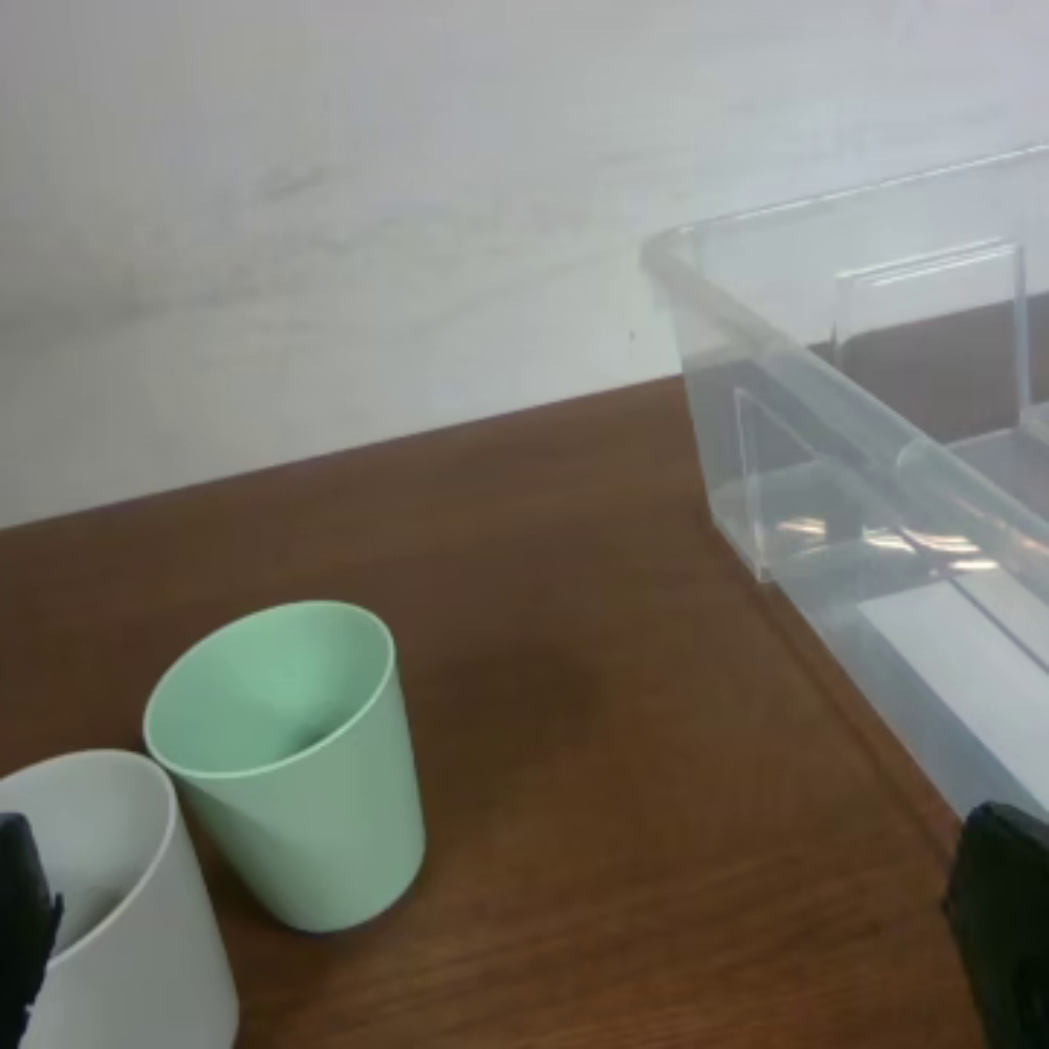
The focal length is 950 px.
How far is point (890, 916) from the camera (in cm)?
27.2
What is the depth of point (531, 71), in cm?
55.1
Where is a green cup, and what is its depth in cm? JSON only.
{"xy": [278, 729], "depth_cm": 32.7}
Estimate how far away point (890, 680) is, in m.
0.312
